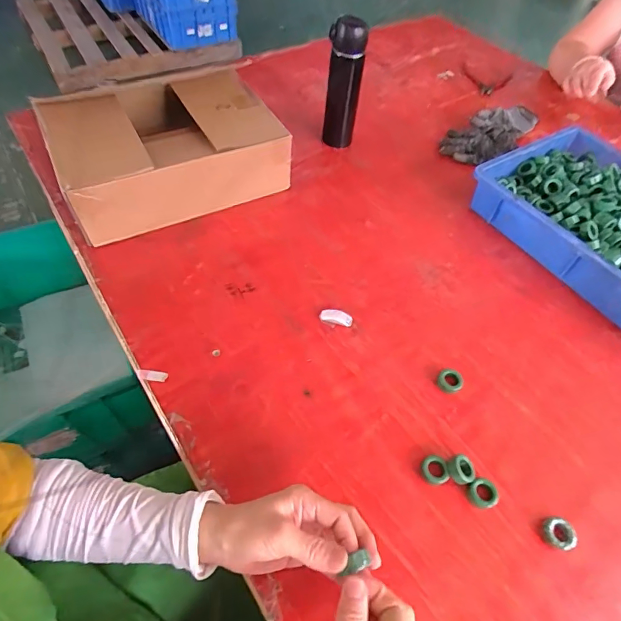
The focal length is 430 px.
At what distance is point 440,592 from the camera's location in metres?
0.422

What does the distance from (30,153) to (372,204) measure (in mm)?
614

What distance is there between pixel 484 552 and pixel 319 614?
0.596 ft

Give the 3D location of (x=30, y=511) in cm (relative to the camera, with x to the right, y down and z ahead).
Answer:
(-24.8, 17.8, 37.9)

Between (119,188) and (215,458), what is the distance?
390 millimetres

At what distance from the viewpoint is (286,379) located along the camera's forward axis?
1.791 ft

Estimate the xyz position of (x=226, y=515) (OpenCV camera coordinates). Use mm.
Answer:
(-73, 177, 369)

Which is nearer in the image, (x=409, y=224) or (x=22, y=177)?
(x=409, y=224)

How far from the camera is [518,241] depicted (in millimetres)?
698

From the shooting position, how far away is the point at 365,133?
2.845 feet

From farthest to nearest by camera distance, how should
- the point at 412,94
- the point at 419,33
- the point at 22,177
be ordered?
the point at 22,177
the point at 419,33
the point at 412,94

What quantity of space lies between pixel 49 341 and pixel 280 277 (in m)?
0.825

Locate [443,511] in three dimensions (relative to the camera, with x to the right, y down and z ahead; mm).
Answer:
(145, 219, 465)

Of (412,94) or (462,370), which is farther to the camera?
(412,94)

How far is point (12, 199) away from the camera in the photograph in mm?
1712

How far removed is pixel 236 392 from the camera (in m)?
0.531

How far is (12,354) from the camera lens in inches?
43.66

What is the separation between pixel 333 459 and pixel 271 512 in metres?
0.139

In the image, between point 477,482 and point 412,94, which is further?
point 412,94

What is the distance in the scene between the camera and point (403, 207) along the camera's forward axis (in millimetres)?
762

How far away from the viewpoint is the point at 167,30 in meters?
2.239

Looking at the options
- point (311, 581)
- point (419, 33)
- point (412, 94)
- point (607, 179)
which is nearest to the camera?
point (311, 581)

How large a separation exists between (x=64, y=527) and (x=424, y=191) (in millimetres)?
724
